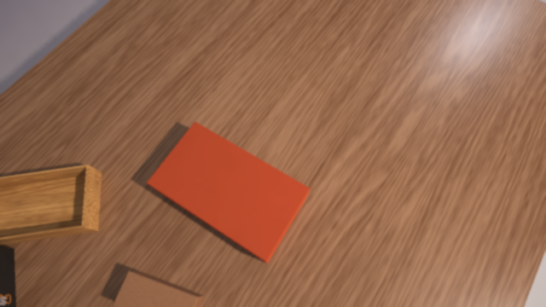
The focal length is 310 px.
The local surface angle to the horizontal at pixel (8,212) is 0 degrees.
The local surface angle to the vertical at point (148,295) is 90 degrees.
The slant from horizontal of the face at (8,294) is 90 degrees.
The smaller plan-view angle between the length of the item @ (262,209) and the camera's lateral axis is 32 degrees.
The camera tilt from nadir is 21 degrees.
